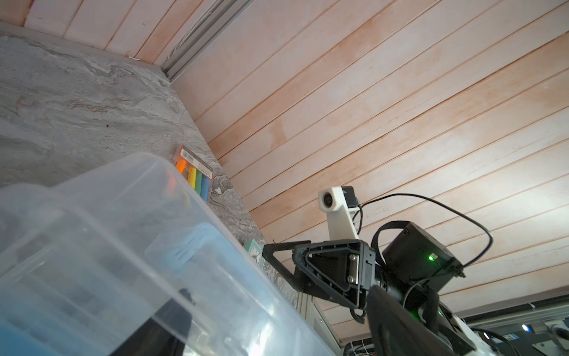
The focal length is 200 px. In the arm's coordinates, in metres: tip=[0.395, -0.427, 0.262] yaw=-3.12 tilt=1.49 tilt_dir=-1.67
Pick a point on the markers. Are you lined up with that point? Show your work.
Markers: at (193, 177)
Spot straight below the gripper: below the image
Error right in the image ≈ 0.007 m
Error up in the image ≈ 0.309 m
Image right, in the arm's axes = (cos(yaw), sin(yaw)) = (cos(-3.12), sin(-3.12)) = (-1.000, -0.022)
Image up, in the arm's axes = (-sin(yaw), cos(yaw)) = (0.022, -1.000)
Move = error right × image right + error up × image up = 0.007 × (-1.000, -0.022) + 0.309 × (0.022, -1.000) = (0.000, -0.309) m
Goal = tip + move = (0.395, -0.427) + (0.000, -0.309) = (0.395, -0.736) m
Distance to move = √(0.000² + (-0.309)²) = 0.309 m
Lined up (within 0.02 m)? 0.309 ≥ 0.02, so no
